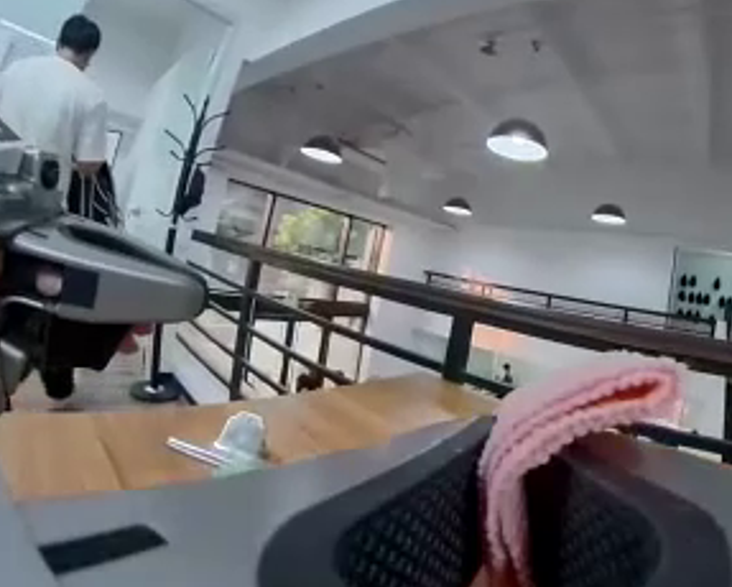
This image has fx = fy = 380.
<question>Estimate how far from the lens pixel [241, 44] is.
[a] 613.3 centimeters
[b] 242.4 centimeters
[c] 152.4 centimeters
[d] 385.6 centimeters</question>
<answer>b</answer>
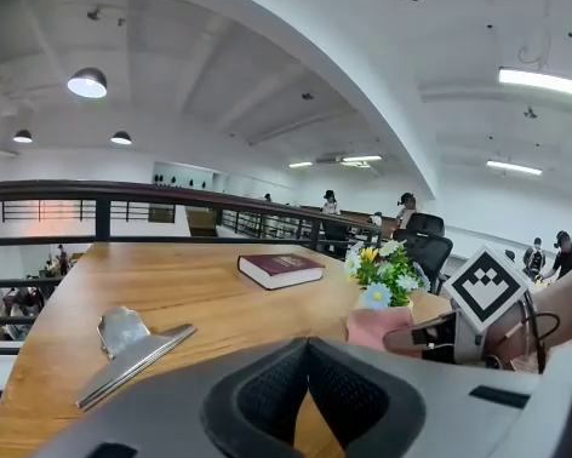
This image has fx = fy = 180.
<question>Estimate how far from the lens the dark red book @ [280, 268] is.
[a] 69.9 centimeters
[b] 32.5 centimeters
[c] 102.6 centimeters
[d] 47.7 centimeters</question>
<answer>d</answer>
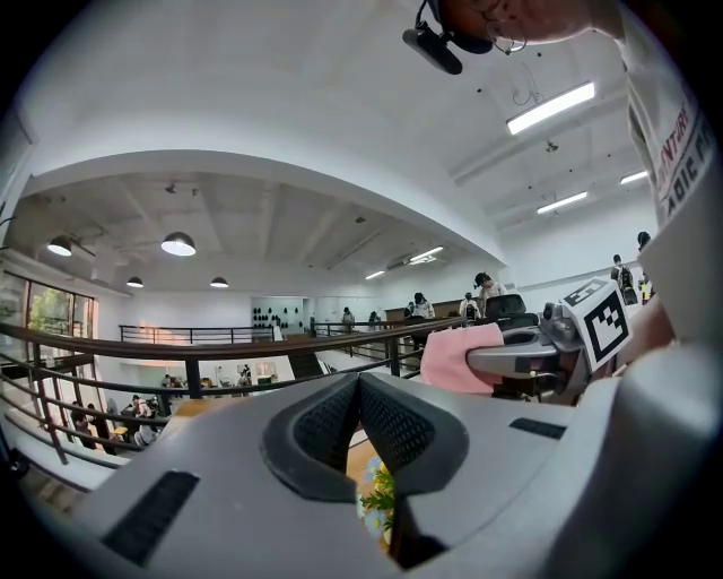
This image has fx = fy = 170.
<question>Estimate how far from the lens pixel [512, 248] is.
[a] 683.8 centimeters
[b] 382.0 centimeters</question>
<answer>b</answer>
